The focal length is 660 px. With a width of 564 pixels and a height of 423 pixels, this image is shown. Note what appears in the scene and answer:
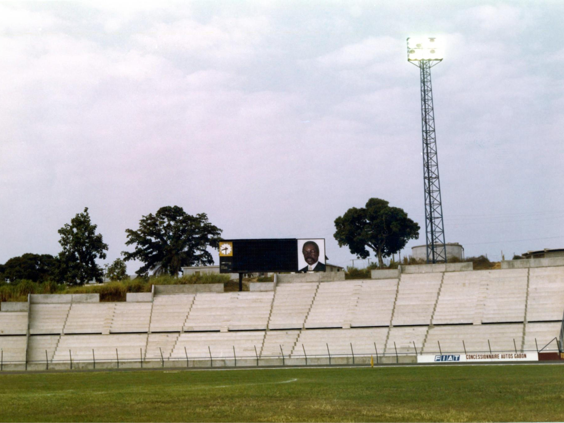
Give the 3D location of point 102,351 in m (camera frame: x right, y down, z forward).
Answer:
(-14.94, 11.64, 55.03)

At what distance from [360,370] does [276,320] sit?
20728mm

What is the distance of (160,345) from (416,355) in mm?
22113

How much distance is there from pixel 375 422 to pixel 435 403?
3705mm

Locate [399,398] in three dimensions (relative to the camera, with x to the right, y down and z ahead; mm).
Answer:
(3641, 5803, 20569)

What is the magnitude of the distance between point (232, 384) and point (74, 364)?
2675 cm

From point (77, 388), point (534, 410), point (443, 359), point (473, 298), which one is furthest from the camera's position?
point (473, 298)

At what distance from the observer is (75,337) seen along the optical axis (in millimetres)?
57310

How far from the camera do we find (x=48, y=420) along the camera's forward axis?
17.3 m

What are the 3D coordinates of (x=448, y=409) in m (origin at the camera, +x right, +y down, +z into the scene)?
(4.31, 5.12, 17.09)

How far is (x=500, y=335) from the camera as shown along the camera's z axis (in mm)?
48280

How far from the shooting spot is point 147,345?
183 feet

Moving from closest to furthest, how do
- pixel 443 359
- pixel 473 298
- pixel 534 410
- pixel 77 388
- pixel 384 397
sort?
1. pixel 534 410
2. pixel 384 397
3. pixel 77 388
4. pixel 443 359
5. pixel 473 298

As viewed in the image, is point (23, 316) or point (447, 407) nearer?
point (447, 407)

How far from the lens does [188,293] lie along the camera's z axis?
63014mm

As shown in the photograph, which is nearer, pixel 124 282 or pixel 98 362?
pixel 98 362

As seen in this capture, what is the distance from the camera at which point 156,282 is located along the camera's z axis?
67.7 meters

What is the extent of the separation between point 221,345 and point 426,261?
25765 mm

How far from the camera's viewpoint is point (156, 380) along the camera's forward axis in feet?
108

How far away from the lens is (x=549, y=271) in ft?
176

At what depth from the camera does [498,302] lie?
52188 mm

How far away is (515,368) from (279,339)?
24257mm
